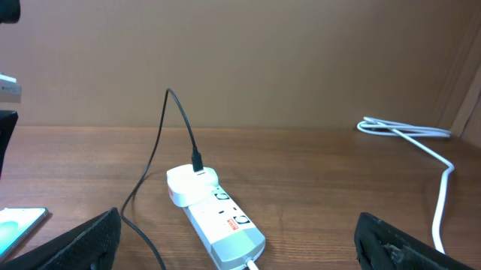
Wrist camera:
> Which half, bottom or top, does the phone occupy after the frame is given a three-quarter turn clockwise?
bottom
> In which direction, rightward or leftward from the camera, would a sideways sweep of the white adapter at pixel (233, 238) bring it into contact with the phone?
leftward
